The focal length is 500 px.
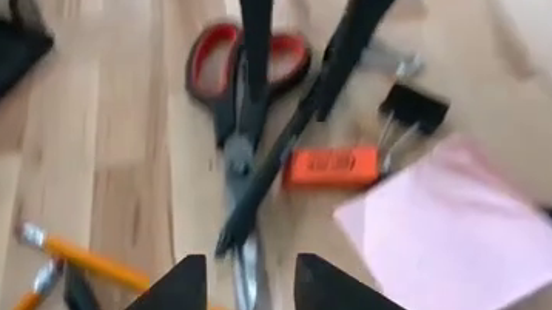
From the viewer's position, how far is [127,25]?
0.344 m

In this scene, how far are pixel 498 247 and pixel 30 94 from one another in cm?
27.5

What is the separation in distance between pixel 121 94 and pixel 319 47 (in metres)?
0.131

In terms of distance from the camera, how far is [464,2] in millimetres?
360

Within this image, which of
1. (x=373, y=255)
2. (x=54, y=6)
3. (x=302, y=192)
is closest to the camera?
(x=373, y=255)

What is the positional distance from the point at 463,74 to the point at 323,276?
261mm

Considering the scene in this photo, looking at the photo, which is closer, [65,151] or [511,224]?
[511,224]

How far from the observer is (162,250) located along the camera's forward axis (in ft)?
0.807

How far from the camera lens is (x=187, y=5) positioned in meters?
0.357

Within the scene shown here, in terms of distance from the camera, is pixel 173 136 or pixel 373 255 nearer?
pixel 373 255

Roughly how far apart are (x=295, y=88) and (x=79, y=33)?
156 mm

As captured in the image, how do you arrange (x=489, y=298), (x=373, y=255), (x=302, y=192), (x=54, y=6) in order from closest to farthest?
(x=489, y=298) < (x=373, y=255) < (x=302, y=192) < (x=54, y=6)

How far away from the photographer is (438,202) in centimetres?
24.0

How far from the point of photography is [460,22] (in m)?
0.349

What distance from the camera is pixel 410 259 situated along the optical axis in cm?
23.4

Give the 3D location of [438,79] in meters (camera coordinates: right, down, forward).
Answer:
(0.096, -0.045, 0.319)

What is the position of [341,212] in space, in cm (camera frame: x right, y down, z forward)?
(3.2, 2.9, 25.8)

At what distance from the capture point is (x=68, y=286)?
22.3cm

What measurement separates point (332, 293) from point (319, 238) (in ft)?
0.563

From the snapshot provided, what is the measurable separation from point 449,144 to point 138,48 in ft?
0.666

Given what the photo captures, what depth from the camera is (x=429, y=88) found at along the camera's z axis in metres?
0.313

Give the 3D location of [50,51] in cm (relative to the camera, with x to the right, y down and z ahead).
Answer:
(-15.3, -7.0, 32.7)
